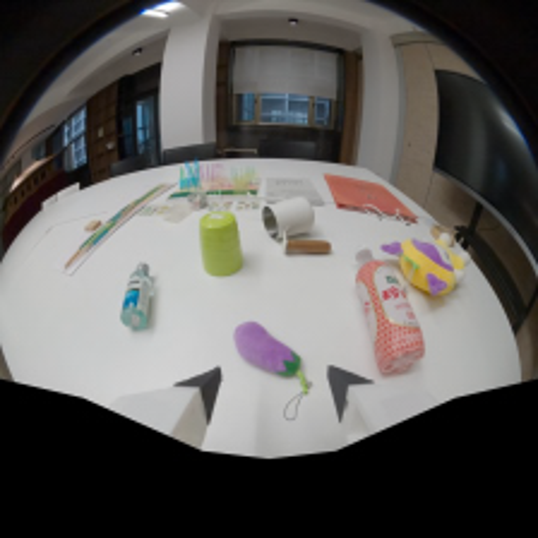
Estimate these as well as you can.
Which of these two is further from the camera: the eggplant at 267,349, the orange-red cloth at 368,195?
the orange-red cloth
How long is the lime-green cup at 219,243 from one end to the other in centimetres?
~10.0 cm
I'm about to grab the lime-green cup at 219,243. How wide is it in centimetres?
~6.0 cm
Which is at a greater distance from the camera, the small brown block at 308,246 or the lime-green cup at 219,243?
the small brown block
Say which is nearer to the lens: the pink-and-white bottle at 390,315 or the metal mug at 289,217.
the pink-and-white bottle
